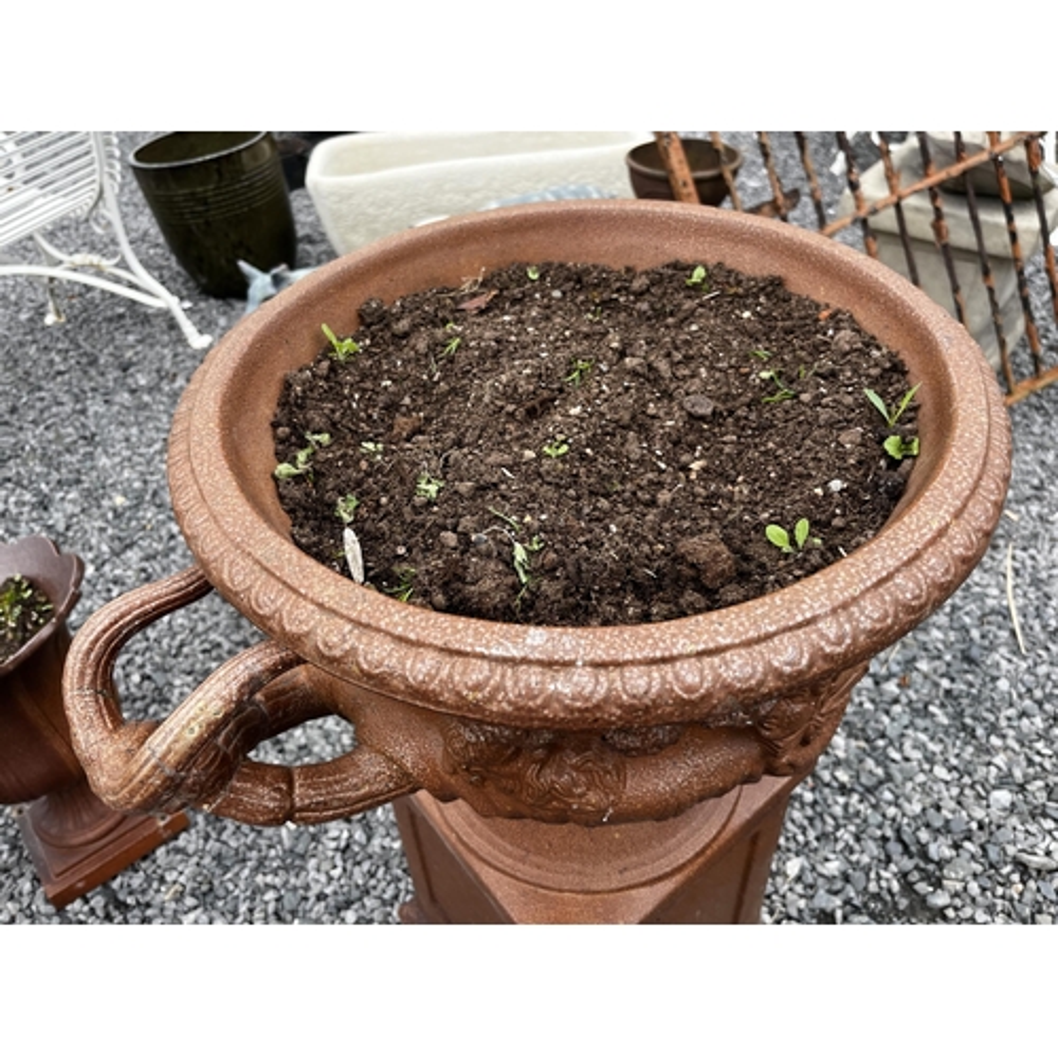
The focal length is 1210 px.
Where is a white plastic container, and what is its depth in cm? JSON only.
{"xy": [453, 174], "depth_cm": 219.7}
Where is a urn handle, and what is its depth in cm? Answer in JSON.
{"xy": [212, 728], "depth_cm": 76.2}
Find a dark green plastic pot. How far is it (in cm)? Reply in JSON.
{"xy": [219, 204], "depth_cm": 231.5}
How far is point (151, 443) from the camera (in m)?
2.061
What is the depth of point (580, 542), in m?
0.826
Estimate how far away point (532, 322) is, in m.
1.049
